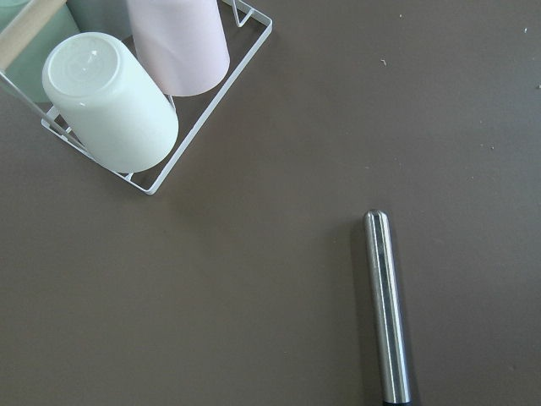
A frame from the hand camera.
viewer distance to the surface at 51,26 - 10.6 in
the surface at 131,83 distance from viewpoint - 9.8 in
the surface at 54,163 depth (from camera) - 15.4 in
